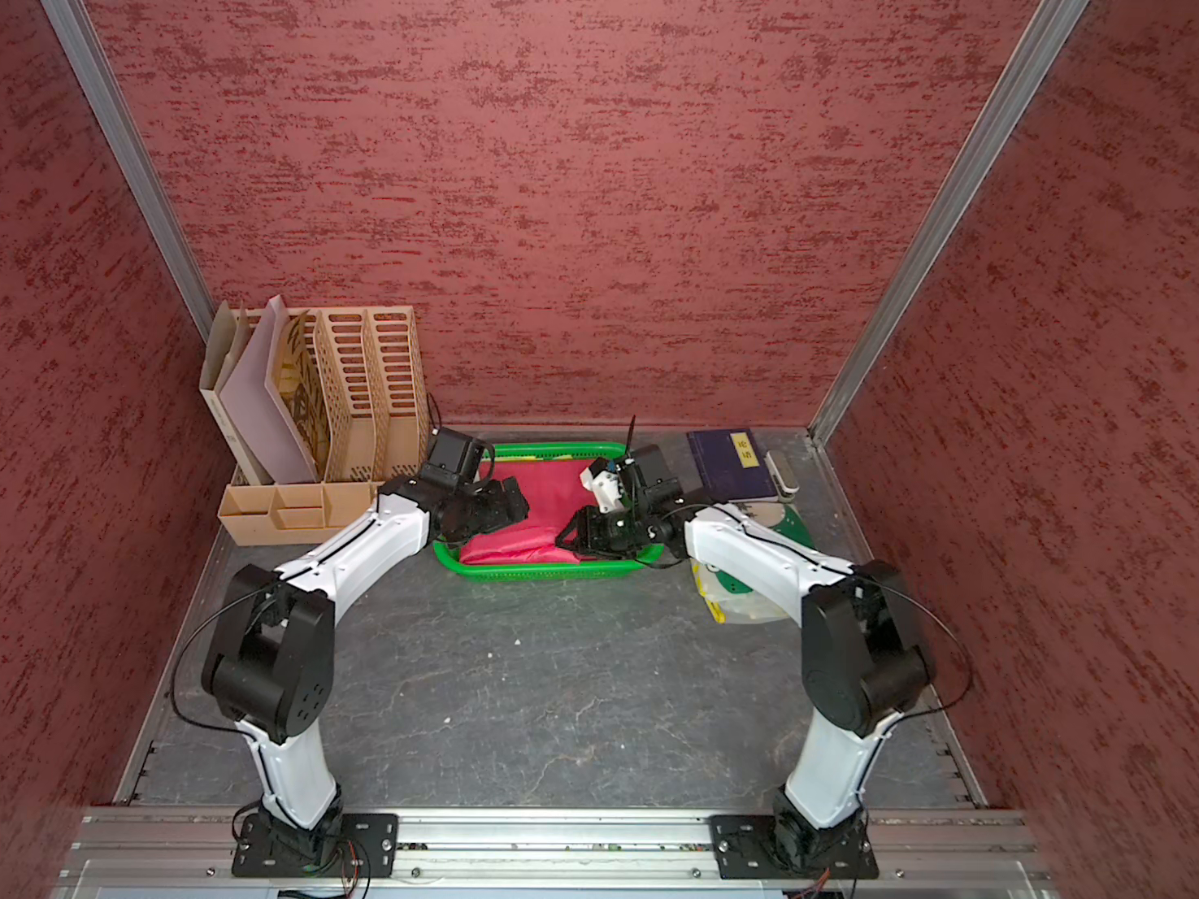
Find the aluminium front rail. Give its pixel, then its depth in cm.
(993, 849), 76.9 cm
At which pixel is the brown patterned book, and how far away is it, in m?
(298, 380), 1.027 m
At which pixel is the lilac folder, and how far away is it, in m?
(272, 448), 0.988 m
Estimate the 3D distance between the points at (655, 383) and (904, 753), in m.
0.734
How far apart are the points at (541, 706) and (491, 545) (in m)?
0.256
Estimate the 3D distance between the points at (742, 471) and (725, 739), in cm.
52.9
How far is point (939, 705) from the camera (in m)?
0.927
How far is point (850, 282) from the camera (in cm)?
100.6
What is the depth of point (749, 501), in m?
1.088
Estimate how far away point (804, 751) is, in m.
0.620
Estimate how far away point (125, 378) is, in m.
0.845
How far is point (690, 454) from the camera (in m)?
1.198
